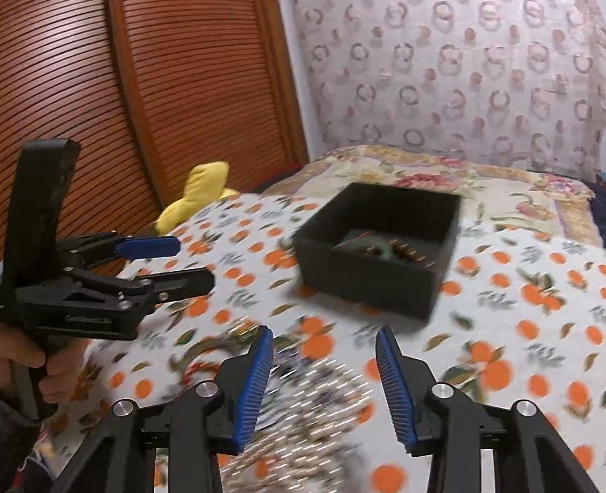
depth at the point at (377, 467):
0.129 metres
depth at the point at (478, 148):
1.669 metres
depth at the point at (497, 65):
1.273 metres
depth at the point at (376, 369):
0.189 metres
